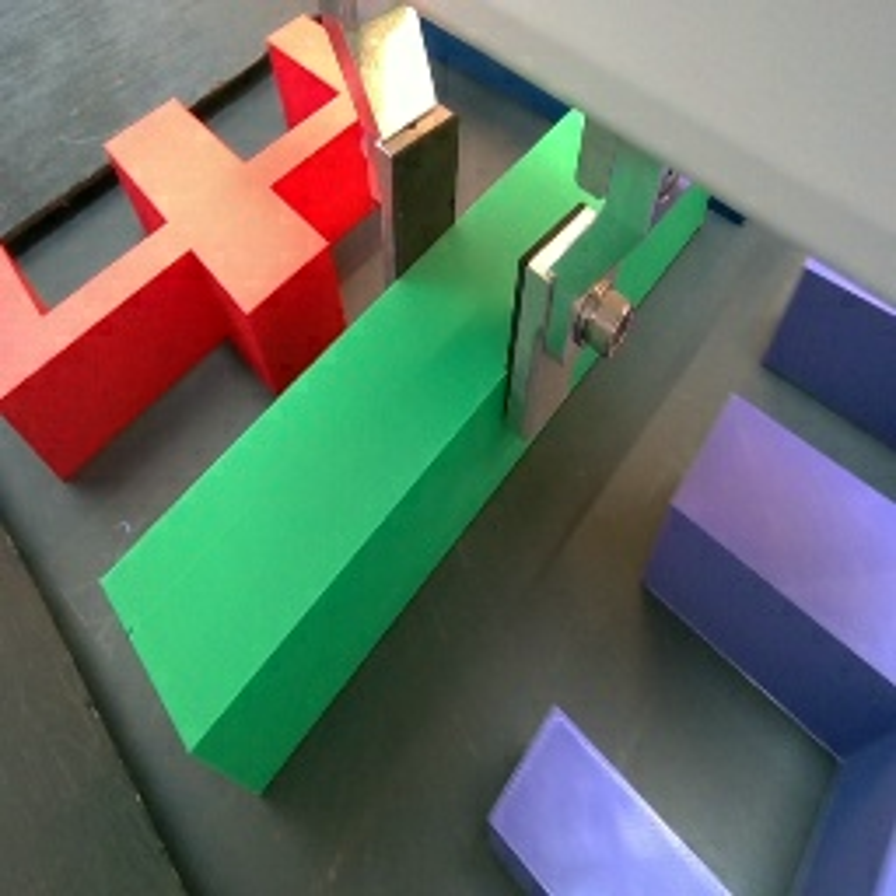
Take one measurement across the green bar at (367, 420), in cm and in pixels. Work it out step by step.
Actual size ≈ 5.2 cm
Edges: (308, 374), (477, 505)
Size in pixels = √((477 - 308)² + (505 - 374)²) = 214 px
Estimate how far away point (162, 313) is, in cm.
17.3
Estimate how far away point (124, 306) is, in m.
0.163
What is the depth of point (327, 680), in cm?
12.6
